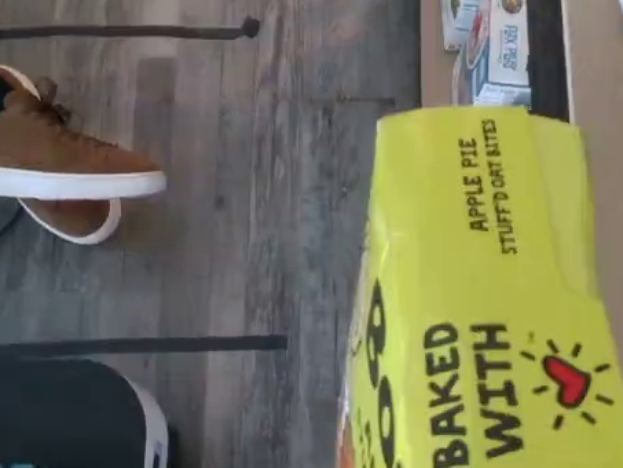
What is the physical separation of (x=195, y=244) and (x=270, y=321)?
14.3 centimetres

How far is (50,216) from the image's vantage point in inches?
40.87

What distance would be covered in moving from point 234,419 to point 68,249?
12.27 inches

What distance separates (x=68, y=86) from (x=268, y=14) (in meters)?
0.30

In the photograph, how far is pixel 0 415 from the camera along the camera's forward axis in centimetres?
69.2

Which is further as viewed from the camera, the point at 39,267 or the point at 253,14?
the point at 253,14

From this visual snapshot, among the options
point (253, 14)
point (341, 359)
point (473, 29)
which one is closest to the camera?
point (473, 29)

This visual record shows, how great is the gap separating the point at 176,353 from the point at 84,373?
0.33m

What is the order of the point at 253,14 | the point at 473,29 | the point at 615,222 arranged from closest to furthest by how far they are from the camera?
1. the point at 615,222
2. the point at 473,29
3. the point at 253,14

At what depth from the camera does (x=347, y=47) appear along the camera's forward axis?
1.17m

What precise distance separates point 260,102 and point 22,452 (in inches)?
24.11

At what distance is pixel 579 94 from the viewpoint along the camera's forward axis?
0.37 m

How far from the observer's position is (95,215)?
3.432 ft

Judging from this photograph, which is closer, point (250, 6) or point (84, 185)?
point (84, 185)

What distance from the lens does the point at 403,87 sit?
1152 millimetres

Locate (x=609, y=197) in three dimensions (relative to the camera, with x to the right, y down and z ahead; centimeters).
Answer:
(12.8, -1.5, 35.6)

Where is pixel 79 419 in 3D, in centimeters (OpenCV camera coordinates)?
(-19.4, 15.4, 69.2)

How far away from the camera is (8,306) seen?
1.06 metres

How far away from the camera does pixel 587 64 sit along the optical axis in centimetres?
37.8

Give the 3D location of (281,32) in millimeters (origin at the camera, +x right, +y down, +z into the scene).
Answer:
(-43, -285, 1185)

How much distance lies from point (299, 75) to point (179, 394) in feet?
1.53

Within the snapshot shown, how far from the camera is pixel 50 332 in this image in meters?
1.05

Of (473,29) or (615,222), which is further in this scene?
(473,29)
